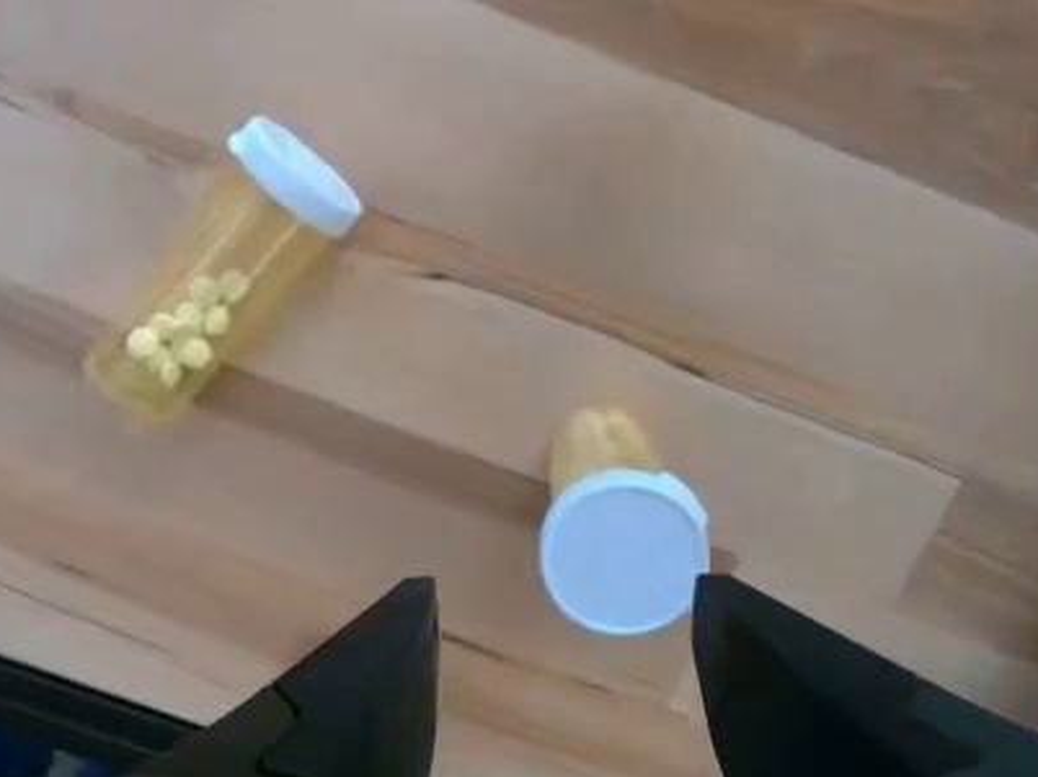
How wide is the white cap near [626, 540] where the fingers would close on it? around 2.7 cm
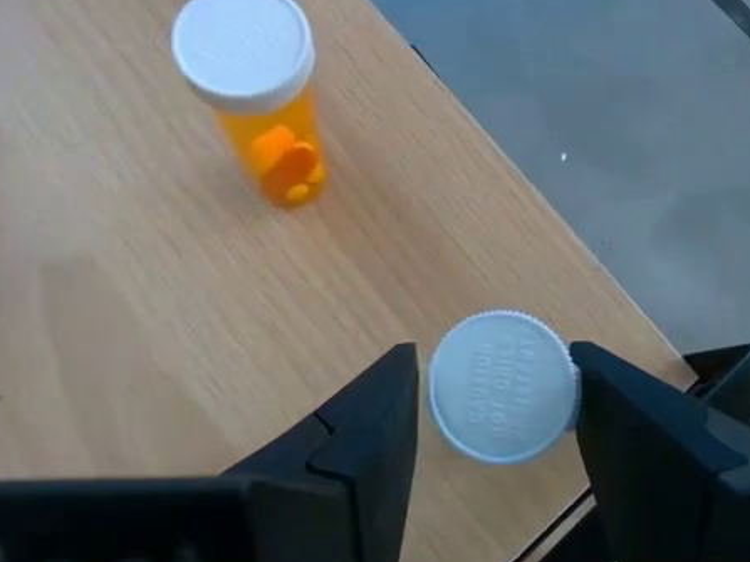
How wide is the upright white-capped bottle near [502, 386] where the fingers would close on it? around 2.6 cm
